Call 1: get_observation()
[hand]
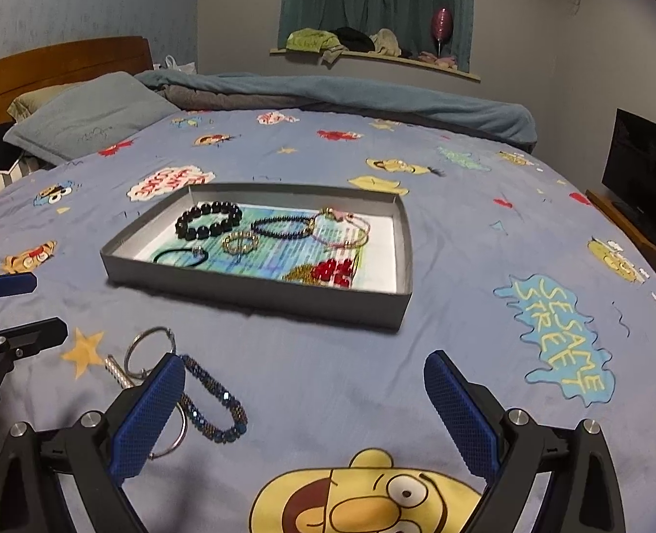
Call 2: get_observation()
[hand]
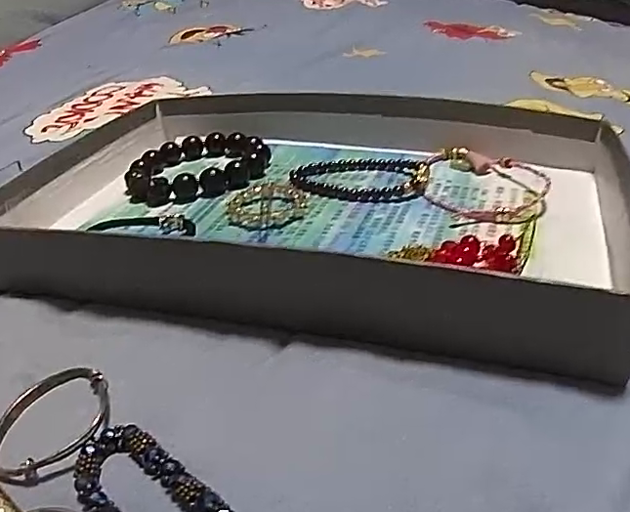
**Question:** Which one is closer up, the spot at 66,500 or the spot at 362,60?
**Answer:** The spot at 66,500.

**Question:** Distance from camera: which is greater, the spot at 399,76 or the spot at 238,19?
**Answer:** The spot at 238,19.

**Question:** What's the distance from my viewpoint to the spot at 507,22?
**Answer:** 0.840 m.

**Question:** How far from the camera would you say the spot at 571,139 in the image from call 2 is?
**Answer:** 0.324 m.

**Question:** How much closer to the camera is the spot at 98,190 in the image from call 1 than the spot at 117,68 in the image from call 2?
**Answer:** 0.200 m.

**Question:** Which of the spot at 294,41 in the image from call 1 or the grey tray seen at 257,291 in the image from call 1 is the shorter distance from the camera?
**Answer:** The grey tray seen at 257,291 in the image from call 1.

